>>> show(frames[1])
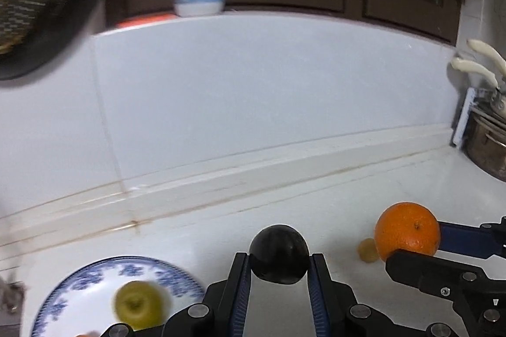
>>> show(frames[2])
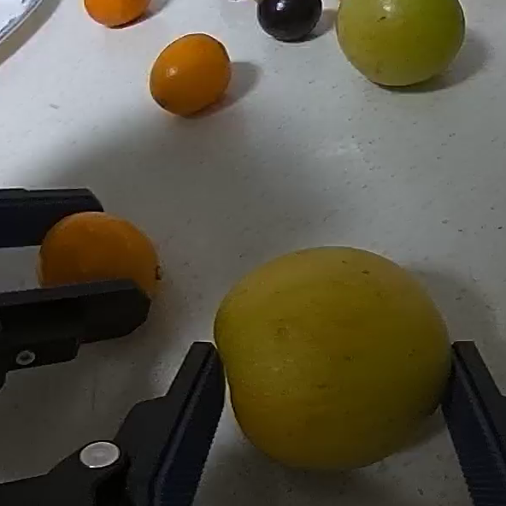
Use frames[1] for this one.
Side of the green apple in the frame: left.
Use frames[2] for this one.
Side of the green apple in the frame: right.
